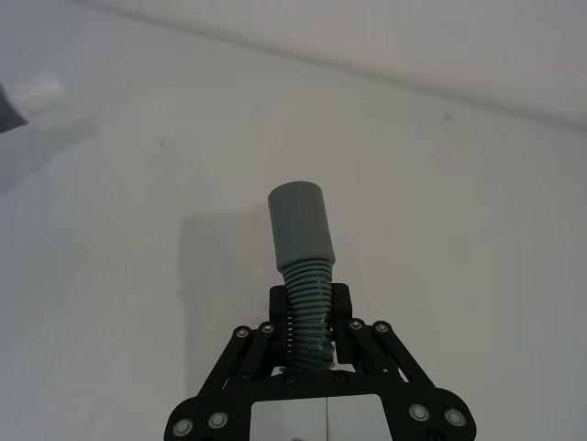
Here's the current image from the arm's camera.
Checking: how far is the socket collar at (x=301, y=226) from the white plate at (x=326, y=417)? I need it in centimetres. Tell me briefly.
Around 8.0 cm, point to point.

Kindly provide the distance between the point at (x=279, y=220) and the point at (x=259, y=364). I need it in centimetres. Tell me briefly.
Straight line: 6.3 cm.

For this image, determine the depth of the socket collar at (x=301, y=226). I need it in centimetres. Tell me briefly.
Estimated at 16.1 cm.

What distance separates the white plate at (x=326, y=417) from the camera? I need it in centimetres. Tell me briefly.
Looks like 10.1 cm.

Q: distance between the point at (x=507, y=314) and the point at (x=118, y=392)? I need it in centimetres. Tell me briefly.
26.0 cm

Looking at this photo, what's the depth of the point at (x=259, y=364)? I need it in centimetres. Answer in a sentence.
It's roughly 13.1 cm from the lens.

